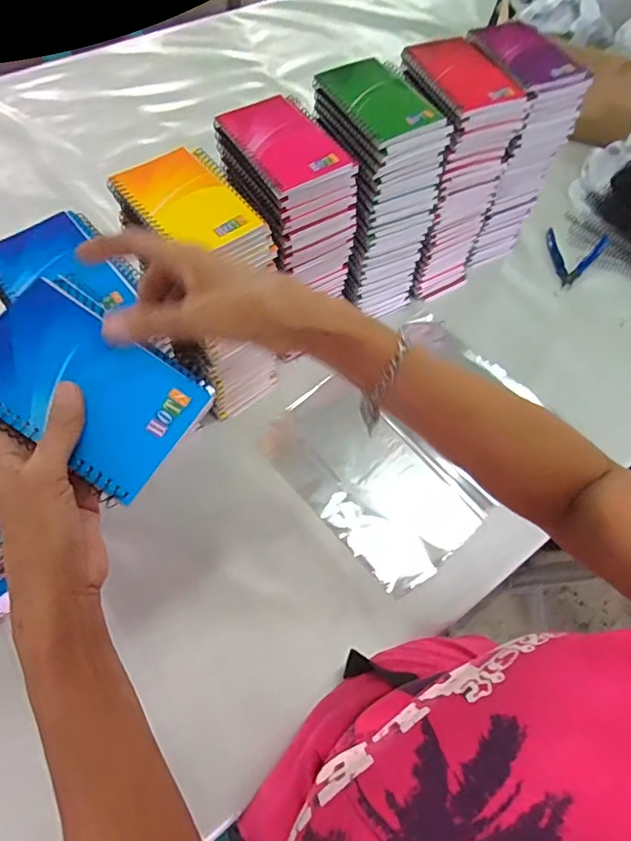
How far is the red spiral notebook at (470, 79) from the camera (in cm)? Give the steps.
Edges: (403, 50), (523, 113)
Actual span ≈ 14.9 cm
Span in pixels = √((523 − 403)² + (113 − 50)²) = 136 px
Focal length ≈ 500 px
Distance from the camera = focal length × actual span / span in pixels = 500 × 14.9 / 136 = 54.8 cm
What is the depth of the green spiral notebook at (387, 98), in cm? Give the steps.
Edges: (314, 77), (445, 126)
Actual span ≈ 14.3 cm
Span in pixels = √((445 − 314)² + (126 − 77)²) = 140 px
Distance from the camera = focal length × actual span / span in pixels = 500 × 14.3 / 140 = 51.1 cm
